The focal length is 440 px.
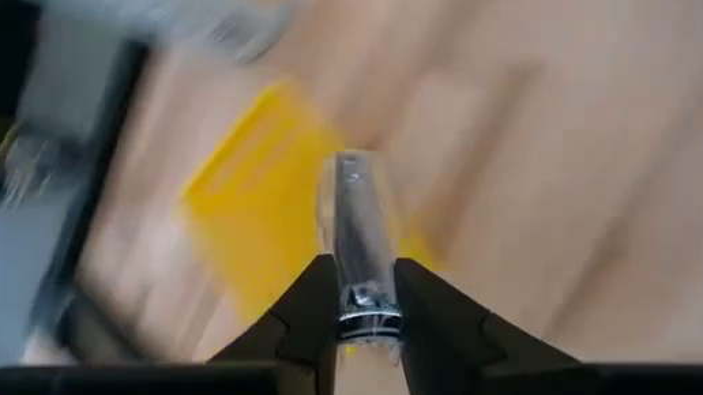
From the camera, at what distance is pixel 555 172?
0.815 ft

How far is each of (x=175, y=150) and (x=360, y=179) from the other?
0.285 metres

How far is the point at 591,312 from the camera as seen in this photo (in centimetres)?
23.8

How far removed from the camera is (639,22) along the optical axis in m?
0.234

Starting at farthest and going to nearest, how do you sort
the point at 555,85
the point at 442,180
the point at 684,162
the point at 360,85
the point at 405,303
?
the point at 360,85, the point at 442,180, the point at 555,85, the point at 684,162, the point at 405,303

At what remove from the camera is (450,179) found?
0.273 meters

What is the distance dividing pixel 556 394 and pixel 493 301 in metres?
0.231

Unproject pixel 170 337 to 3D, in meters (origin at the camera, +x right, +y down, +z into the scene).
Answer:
(-0.158, 0.122, 0.374)

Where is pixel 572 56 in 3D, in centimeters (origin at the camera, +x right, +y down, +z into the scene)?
(12.0, -7.7, 24.7)

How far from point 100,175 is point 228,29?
0.217m

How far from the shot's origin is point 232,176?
0.309 metres

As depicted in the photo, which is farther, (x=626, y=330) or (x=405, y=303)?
(x=626, y=330)

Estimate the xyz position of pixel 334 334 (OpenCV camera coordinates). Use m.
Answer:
(-0.003, 0.026, 0.083)

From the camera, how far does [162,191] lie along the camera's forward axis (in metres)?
0.383

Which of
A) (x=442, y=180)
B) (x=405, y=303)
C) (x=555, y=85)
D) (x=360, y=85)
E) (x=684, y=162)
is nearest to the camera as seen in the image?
(x=405, y=303)

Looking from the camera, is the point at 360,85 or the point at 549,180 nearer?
the point at 549,180

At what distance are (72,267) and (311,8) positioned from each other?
346 mm

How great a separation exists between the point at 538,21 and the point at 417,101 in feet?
0.262

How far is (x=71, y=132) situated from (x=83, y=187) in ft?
0.303

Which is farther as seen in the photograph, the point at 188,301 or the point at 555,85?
the point at 188,301

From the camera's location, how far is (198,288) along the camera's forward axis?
14.24 inches

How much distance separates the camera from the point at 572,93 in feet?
0.808

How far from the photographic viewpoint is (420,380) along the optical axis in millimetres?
82
